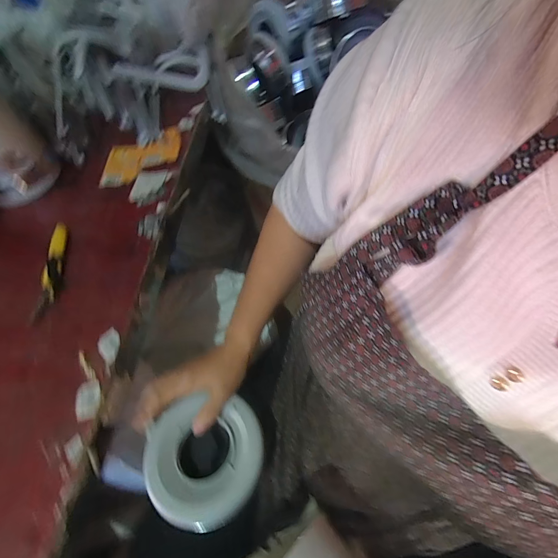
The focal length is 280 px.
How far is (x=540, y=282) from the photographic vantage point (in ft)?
0.500

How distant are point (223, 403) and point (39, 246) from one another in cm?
38.9

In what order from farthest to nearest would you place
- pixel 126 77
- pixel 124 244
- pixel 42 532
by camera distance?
pixel 126 77 → pixel 124 244 → pixel 42 532

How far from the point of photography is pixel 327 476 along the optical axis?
1.160 feet

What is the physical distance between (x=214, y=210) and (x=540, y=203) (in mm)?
870

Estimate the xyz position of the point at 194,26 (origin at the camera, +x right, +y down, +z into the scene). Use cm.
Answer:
(-19.4, -57.5, 64.1)

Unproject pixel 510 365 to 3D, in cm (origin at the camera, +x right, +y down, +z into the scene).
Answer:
(14.1, 5.3, 17.7)

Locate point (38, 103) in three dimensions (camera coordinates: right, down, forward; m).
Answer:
(-0.462, -0.336, 0.535)

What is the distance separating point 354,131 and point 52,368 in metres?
0.440

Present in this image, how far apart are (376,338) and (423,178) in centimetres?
11.4

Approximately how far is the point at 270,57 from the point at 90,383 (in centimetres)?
77.7

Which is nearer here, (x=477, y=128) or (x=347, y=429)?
(x=477, y=128)

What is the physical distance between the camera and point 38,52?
54.4 centimetres

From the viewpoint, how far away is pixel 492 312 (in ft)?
0.547

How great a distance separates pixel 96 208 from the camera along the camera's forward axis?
48.0 cm

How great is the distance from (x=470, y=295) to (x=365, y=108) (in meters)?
0.123

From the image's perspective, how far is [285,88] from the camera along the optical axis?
0.752 meters

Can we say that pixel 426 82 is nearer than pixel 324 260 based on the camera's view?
Yes

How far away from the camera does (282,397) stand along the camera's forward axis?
1.297ft

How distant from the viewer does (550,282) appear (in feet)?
0.489

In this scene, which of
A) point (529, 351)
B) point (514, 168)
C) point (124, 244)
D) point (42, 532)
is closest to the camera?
point (514, 168)

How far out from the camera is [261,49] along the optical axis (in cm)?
67.6

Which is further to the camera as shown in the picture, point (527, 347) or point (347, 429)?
point (347, 429)
